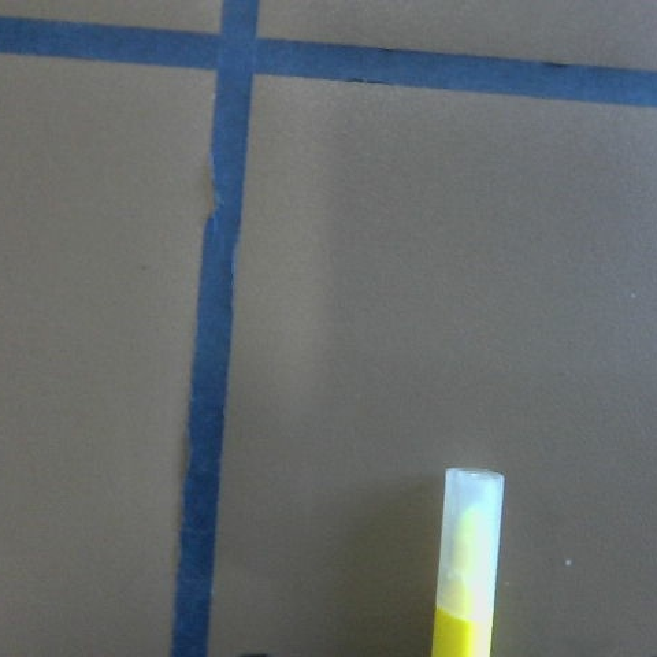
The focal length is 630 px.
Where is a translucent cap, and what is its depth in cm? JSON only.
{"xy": [474, 492], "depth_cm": 17.0}
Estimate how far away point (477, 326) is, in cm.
17.8
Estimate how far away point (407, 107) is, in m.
0.178
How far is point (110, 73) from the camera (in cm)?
17.6
